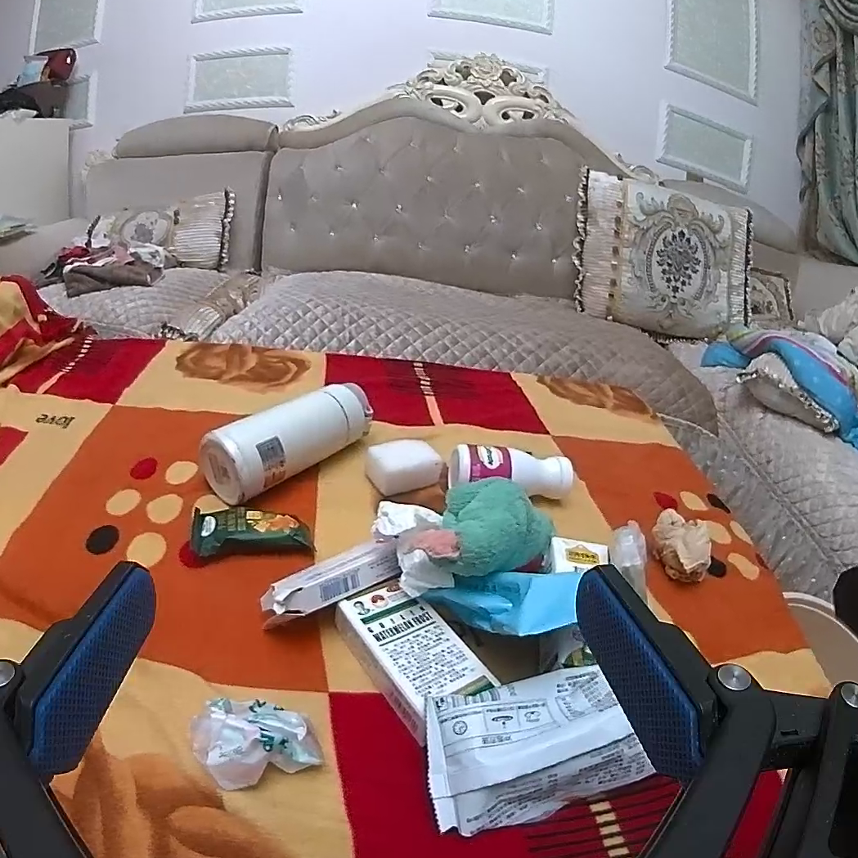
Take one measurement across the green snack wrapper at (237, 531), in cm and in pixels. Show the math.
Actual size ≈ 8.9 cm
Opposite edges: (191, 534), (307, 527)
Size in pixels = √((307 − 191)² + (534 − 527)²) = 116 px
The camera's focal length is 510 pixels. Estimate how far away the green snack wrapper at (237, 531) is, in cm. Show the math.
Distance from the camera = focal length × actual size ÷ size in pixels = 510 × 8.9 ÷ 116 = 39.1 cm
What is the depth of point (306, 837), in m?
0.186
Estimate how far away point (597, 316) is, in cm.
151.4
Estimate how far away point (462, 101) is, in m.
1.551
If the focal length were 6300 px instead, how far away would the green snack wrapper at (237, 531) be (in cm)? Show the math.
Distance from the camera = focal length × actual size ÷ size in pixels = 6300 × 8.9 ÷ 116 = 483.4 cm
